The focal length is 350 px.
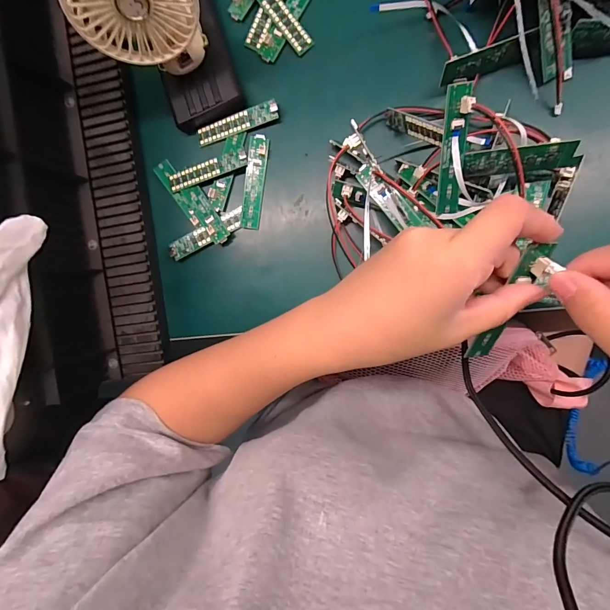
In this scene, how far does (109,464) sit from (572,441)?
478mm

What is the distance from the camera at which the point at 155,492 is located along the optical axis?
0.689ft

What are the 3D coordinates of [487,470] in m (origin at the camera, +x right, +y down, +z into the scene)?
(0.127, 0.116, 0.247)

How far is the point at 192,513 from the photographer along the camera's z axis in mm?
222

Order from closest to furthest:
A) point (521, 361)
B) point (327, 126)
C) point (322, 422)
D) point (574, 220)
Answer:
1. point (322, 422)
2. point (574, 220)
3. point (327, 126)
4. point (521, 361)

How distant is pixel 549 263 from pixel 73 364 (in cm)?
72.5

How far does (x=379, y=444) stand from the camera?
0.247 metres

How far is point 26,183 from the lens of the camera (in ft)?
0.911

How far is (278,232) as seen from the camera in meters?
0.335

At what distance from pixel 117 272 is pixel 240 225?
0.130 m

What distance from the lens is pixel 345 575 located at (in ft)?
0.577

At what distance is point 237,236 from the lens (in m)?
0.342

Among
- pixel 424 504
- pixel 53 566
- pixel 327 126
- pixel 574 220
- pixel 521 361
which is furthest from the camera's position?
pixel 521 361

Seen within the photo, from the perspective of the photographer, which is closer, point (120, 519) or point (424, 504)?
point (120, 519)

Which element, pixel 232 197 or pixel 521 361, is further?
pixel 521 361

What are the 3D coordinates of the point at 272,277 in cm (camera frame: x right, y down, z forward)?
(-3.2, -2.7, 34.5)

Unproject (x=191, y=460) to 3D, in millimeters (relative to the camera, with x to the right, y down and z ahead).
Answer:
(-77, 106, 240)

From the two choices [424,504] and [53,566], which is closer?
[53,566]

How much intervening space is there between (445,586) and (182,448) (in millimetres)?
172

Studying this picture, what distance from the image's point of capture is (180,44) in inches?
11.03

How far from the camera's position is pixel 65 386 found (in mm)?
642

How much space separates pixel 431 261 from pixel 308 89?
0.814 feet

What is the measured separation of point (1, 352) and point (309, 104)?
0.302 metres
